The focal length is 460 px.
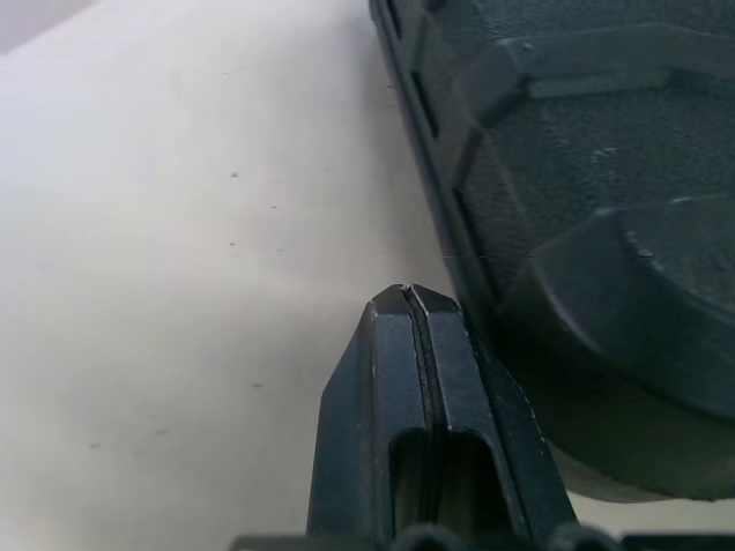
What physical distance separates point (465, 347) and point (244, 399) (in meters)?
0.06

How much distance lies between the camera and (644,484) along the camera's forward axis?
2.85 inches

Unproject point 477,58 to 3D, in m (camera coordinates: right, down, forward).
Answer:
(0.021, -0.041, 0.086)

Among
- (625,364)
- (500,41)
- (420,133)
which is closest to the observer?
(625,364)

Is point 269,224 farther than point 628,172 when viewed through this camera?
Yes

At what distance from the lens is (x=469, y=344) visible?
2.73 inches

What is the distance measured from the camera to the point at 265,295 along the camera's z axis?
0.12 meters

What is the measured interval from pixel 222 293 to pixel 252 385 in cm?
2.8

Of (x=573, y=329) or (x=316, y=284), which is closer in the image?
(x=573, y=329)

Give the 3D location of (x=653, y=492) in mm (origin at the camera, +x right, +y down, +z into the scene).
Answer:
(48, 36, 75)

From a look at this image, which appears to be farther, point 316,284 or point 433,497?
point 316,284

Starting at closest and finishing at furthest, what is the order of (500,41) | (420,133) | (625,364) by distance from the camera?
1. (625,364)
2. (500,41)
3. (420,133)

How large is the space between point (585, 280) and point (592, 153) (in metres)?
0.02

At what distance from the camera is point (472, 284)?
8.6 centimetres

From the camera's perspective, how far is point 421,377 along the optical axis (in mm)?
64

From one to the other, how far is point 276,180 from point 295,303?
4.4cm

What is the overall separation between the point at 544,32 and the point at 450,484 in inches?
3.13

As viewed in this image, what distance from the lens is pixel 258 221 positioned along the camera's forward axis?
0.13m

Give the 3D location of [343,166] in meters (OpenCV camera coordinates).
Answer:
(-0.007, -0.034, 0.145)

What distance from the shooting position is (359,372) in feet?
0.22

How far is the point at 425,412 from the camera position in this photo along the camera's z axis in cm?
6.1

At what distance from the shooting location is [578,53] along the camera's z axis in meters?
0.08

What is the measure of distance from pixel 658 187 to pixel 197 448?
10.1 cm
